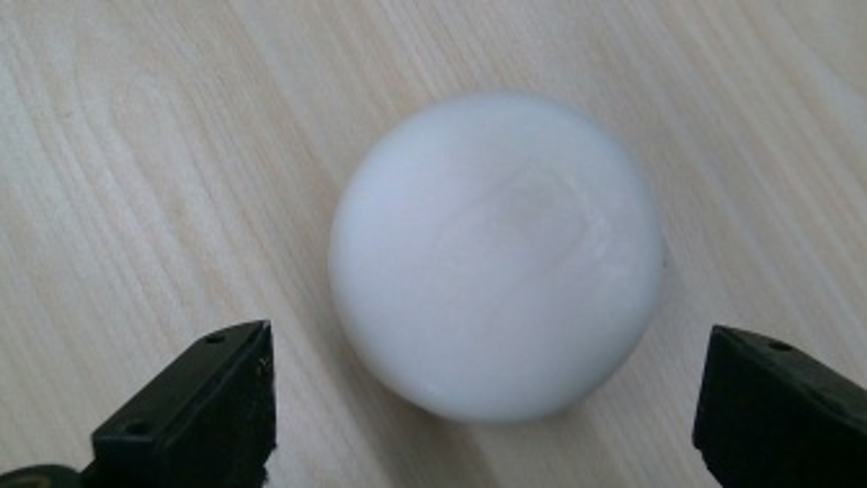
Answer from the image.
Teleop here, how wide is the white soap bar at 499,254 so I can set the jaws (millimetres)? Number only.
63

